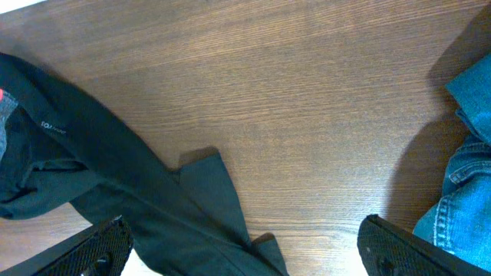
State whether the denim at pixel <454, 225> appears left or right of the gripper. It's right for the denim at pixel <454, 225>.
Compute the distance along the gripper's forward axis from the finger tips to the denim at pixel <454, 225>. 12.1 cm.
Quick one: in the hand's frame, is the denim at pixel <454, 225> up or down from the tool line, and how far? It's 11.5 cm down in the gripper's frame.
